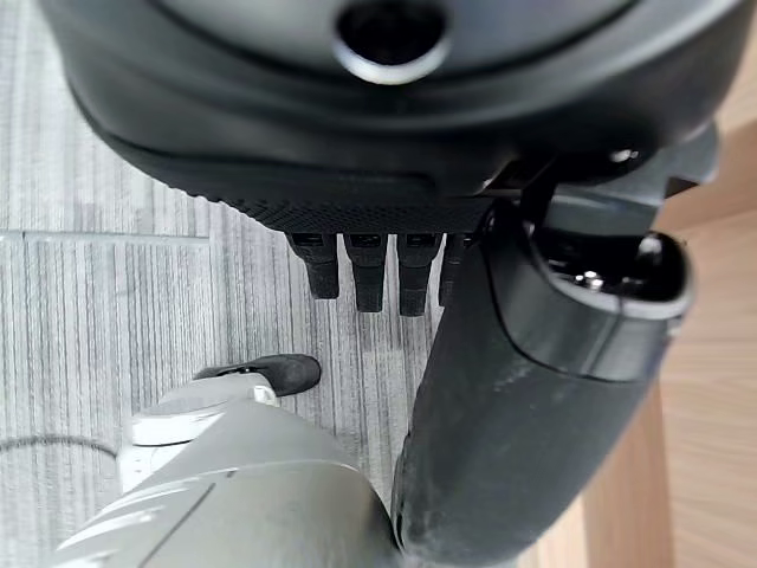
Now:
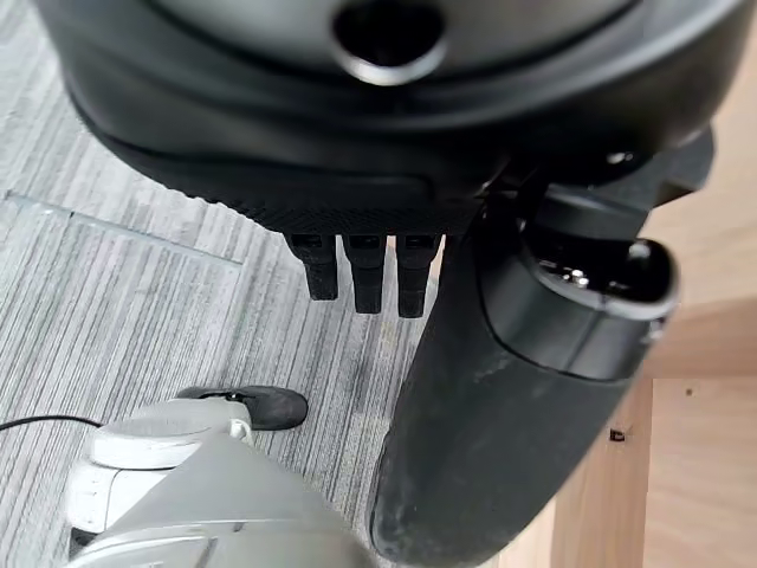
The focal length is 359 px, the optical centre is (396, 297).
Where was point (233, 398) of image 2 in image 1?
[247, 371]
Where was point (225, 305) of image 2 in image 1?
[208, 285]
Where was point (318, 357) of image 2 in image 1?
[314, 310]
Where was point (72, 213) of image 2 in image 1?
[24, 233]
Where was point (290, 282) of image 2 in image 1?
[262, 242]
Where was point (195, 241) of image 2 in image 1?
[154, 227]
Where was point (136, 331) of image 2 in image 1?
[132, 333]
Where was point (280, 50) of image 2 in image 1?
on the gripper
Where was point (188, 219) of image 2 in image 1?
[138, 205]
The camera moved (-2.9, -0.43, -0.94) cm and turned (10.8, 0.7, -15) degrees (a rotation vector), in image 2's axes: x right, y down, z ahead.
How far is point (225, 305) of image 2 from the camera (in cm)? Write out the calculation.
Same point in image 1: (208, 285)
Lens distortion: small
Corrected for the turn = (208, 285) rotated by (-10.8, -0.7, 15) degrees = (203, 303)
Disparity in x = 203 - 225 = -22 px
Pixels from centre = 203 - 396 = -193 px
Depth = (focal length * move right - pixels from centre * move ahead) / disparity = (359 * (-2.9) - (-193) * (-0.94)) / (-22) = (-1041.1 - 181.42) / (-22) = -1222.52 / (-22) = 55.6 cm
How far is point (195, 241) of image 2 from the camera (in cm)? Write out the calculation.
Same point in image 1: (154, 227)
Lens distortion: small
Corrected for the turn = (154, 227) rotated by (-10.8, -0.7, 15) degrees = (173, 236)
Disparity in x = 173 - 195 = -22 px
Pixels from centre = 173 - 396 = -223 px
Depth = (focal length * move right - pixels from centre * move ahead) / disparity = (359 * (-2.9) - (-223) * (-0.94)) / (-22) = (-1041.1 - 209.62) / (-22) = -1250.72 / (-22) = 56.9 cm
